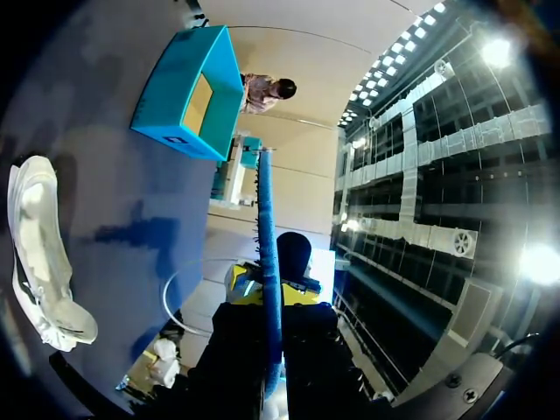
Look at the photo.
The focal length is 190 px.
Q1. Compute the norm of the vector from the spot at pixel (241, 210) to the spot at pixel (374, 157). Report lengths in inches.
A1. 199.2 in.

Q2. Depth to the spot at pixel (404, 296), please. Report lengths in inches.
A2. 141.9 in.

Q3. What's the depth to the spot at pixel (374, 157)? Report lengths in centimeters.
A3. 528.8 cm.

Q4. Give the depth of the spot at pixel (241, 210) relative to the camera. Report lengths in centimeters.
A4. 225.0 cm.

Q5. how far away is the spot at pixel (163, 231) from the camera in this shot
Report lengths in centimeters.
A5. 51.4 cm.

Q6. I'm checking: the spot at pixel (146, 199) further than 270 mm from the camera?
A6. Yes.

